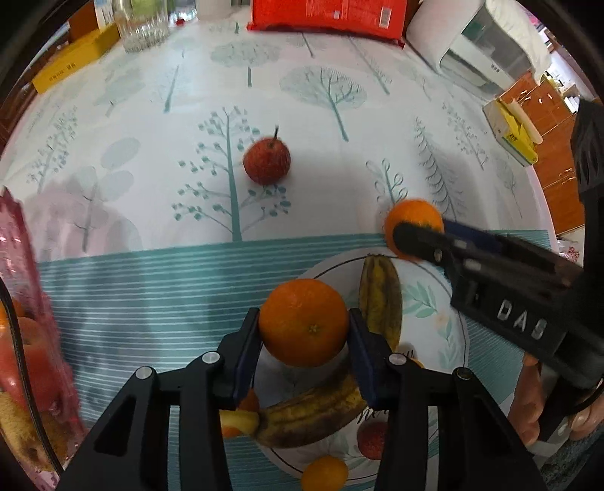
Input: From where the camera stands, is the orange at pixel <302, 323> or the dark fruit at pixel <267, 161> closer?
Output: For the orange at pixel <302, 323> versus the dark fruit at pixel <267, 161>, closer to the camera is the orange.
Input: Determine the physical width of the orange at pixel <302, 323>. Answer in centimetres.
Output: To grasp the orange at pixel <302, 323>, the gripper must open about 4.1 cm.
Input: Kindly provide the distance between the dark fruit at pixel <267, 161> and the plate at pixel <433, 331>. Answer in centimetres.
Output: Going straight from the dark fruit at pixel <267, 161> to the plate at pixel <433, 331> covers 18.3 cm.
Input: Range to the plate (centimetres)?
Output: The depth of the plate is 16.5 cm.
